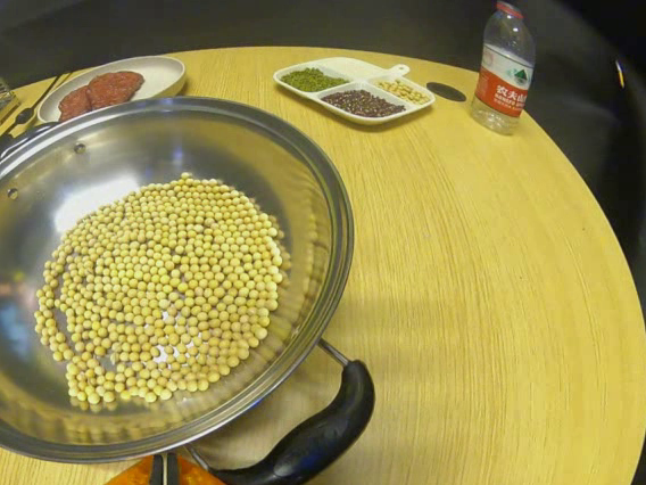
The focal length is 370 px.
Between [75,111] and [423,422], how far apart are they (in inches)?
19.79

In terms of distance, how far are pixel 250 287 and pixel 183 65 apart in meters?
0.39

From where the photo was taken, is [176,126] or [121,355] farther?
[176,126]

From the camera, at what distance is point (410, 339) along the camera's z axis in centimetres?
22.1

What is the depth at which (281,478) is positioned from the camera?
114 mm

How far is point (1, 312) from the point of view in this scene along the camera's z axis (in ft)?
0.51

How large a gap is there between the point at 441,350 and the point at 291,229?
12.6 cm

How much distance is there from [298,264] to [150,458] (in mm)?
132

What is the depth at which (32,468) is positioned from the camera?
0.406 feet

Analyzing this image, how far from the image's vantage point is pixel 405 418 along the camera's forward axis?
18.8 centimetres

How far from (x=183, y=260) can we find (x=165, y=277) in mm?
17

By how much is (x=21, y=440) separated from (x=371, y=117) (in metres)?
0.39

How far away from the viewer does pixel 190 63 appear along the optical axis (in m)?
0.49

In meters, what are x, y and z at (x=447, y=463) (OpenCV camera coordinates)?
(0.088, 0.131, 0.171)

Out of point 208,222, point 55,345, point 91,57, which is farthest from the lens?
point 91,57

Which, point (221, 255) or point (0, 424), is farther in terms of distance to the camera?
point (221, 255)

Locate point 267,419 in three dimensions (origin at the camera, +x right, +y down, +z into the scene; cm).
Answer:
(-2.4, 10.9, 17.9)

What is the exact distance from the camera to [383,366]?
8.19 inches

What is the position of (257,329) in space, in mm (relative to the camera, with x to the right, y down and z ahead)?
(-34, 52, 186)

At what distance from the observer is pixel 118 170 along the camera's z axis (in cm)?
23.8

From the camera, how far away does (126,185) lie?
0.789 ft

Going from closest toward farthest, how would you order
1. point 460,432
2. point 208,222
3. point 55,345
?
1. point 55,345
2. point 460,432
3. point 208,222

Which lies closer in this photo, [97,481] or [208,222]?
[97,481]
